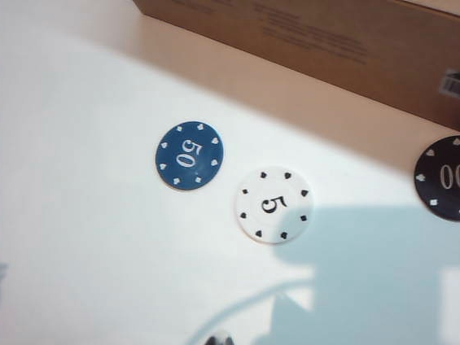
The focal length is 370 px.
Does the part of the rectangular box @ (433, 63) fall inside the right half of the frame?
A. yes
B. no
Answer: A
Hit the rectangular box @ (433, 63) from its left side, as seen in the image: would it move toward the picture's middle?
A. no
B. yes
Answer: A
